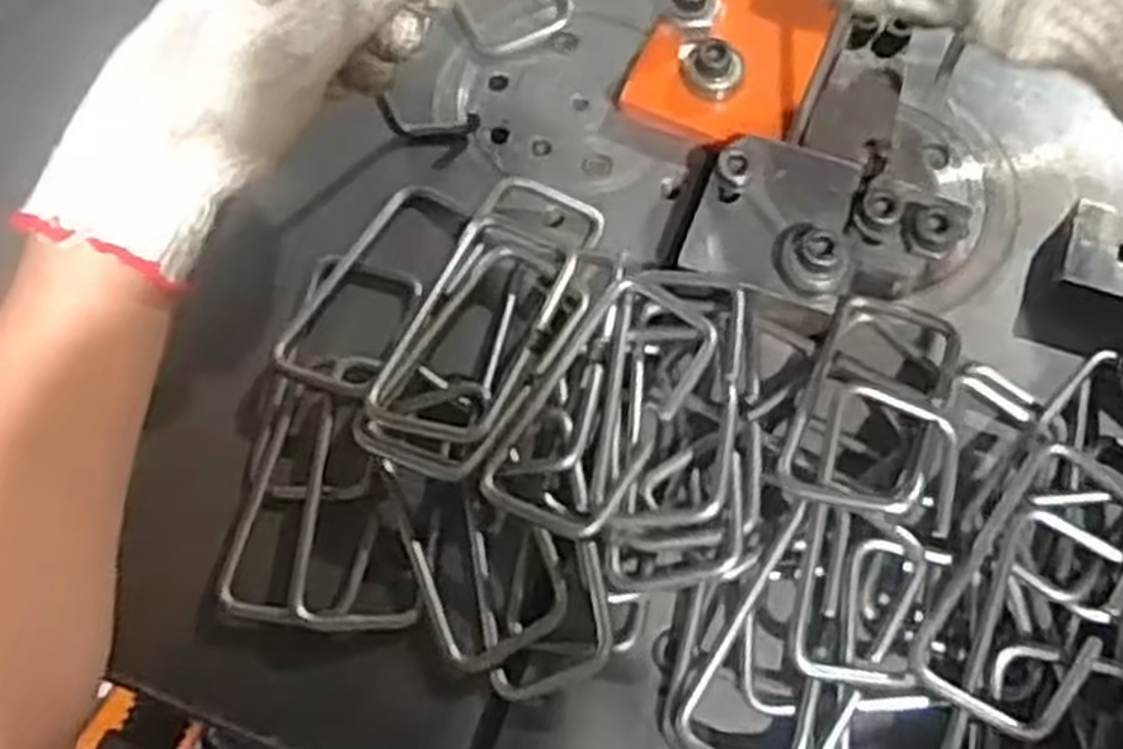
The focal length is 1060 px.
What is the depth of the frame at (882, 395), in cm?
40.4
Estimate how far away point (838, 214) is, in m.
0.412
